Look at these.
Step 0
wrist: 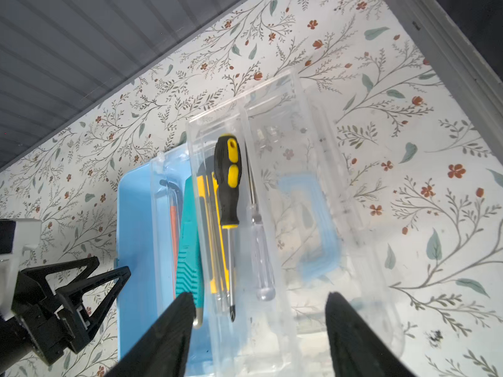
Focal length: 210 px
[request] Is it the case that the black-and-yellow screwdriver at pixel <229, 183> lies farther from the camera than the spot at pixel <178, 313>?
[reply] Yes.
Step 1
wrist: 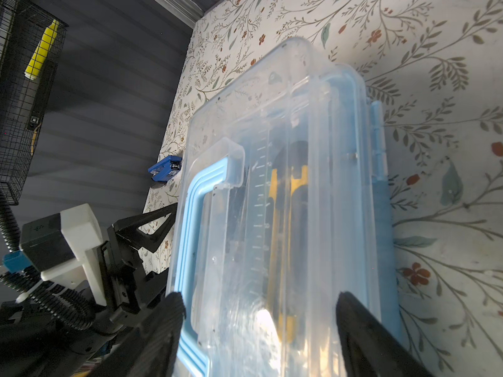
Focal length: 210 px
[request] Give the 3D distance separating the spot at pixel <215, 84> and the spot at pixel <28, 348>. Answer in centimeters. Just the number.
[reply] 46.1
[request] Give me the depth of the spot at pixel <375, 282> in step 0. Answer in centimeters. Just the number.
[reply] 24.0
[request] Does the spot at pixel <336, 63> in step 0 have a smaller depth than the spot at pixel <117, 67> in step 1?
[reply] Yes.
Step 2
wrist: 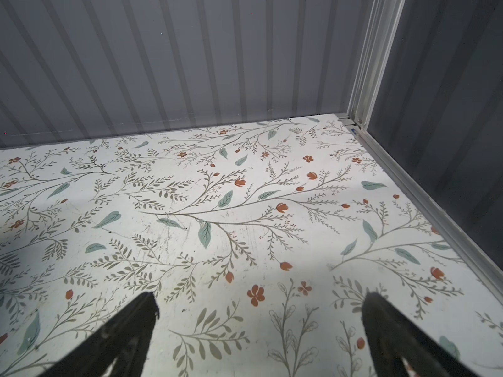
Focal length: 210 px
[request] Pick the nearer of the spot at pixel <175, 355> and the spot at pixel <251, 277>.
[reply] spot at pixel <175, 355>
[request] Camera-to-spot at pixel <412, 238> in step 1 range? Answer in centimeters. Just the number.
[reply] 16.0
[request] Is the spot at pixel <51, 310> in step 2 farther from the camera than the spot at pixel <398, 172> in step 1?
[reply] Yes.
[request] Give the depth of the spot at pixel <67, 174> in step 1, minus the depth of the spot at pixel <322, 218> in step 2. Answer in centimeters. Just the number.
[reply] 35.0
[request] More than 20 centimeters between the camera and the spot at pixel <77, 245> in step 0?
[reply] Yes.
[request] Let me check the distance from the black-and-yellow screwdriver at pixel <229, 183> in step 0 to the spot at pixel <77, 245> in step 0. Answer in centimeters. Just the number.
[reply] 42.0
